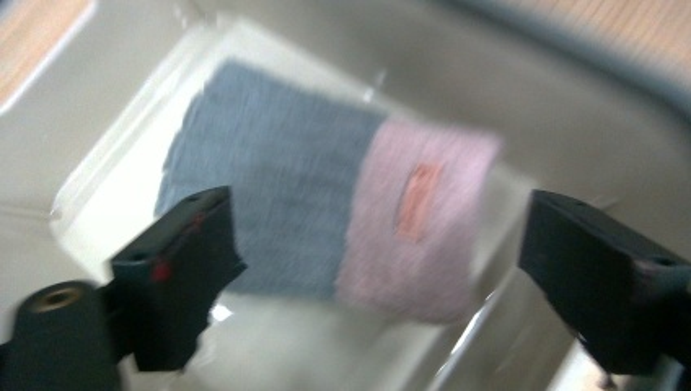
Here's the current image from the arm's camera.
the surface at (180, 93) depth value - 21cm.
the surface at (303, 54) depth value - 21cm.
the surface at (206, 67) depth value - 22cm.
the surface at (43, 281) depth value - 17cm.
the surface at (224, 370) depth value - 17cm.
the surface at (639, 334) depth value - 6cm.
